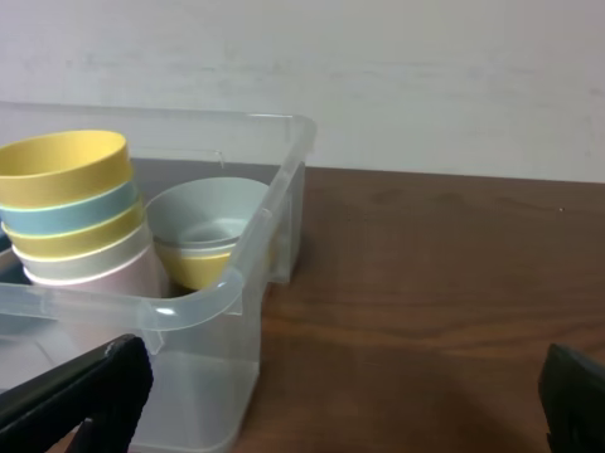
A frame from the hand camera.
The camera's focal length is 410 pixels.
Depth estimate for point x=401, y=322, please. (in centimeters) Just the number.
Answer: 33.8
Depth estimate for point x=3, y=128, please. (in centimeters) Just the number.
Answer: 45.8
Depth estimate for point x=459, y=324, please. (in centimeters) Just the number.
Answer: 33.3
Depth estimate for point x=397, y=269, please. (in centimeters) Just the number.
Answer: 40.1
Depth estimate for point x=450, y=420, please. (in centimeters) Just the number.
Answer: 25.9
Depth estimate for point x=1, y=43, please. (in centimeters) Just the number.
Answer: 62.6
